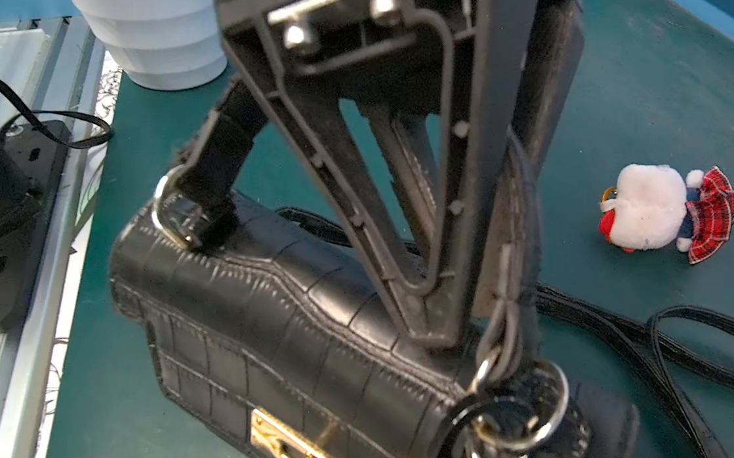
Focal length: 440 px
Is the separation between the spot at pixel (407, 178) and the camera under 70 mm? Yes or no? no
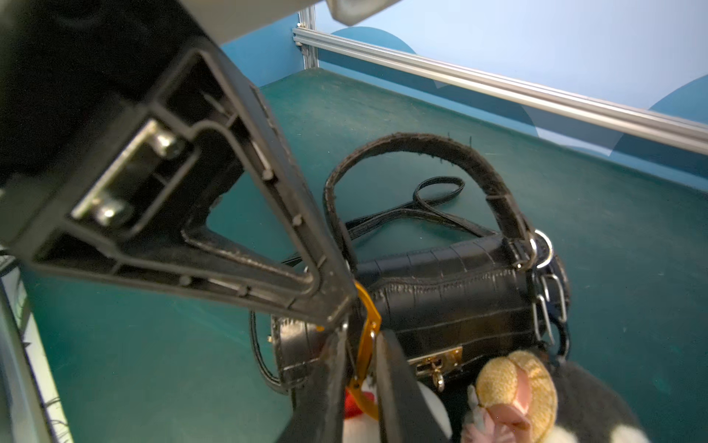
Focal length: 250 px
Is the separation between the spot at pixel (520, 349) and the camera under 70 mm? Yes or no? no
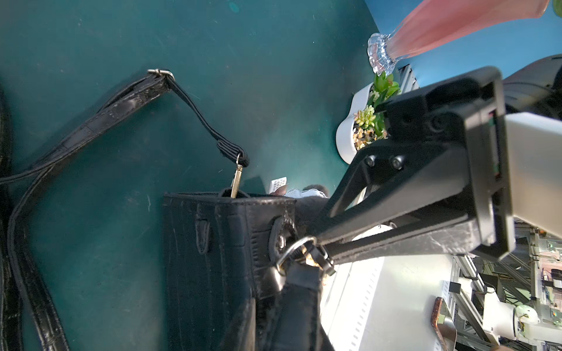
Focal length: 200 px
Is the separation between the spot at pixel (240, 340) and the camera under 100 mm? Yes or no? yes
